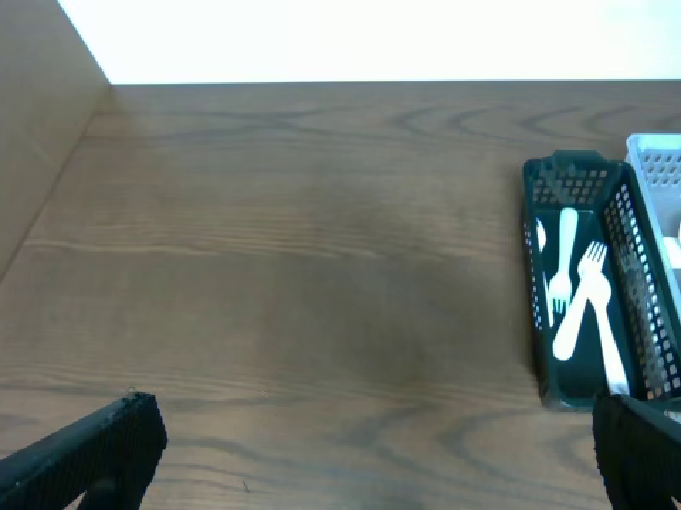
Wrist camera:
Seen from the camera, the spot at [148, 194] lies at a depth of 70 centimeters.
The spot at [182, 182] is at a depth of 70 centimeters.
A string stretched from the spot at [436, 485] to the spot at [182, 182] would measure 54 centimeters.
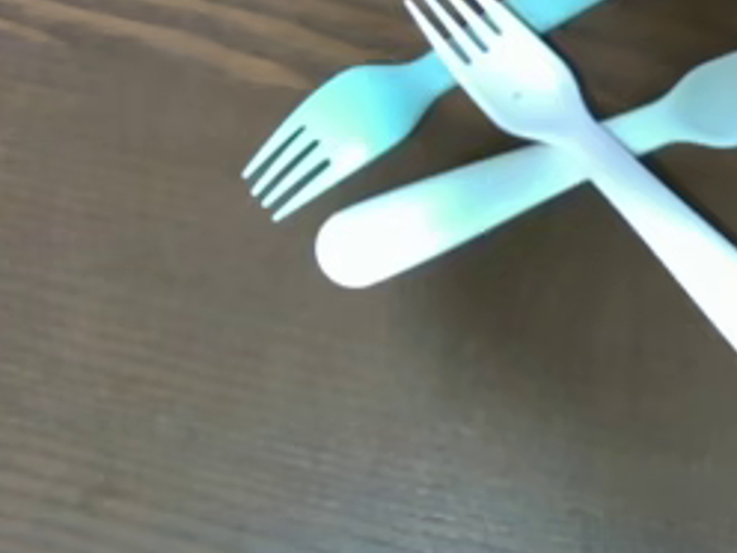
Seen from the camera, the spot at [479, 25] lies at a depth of 28 centimeters.
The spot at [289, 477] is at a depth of 27 centimeters.
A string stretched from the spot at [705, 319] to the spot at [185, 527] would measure 15 centimeters.
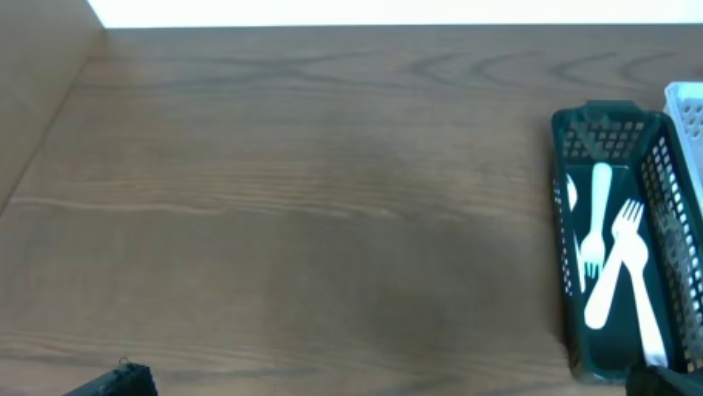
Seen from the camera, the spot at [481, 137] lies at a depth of 64 centimeters.
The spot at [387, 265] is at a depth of 56 centimeters.
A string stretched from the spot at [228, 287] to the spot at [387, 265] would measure 18 centimeters.
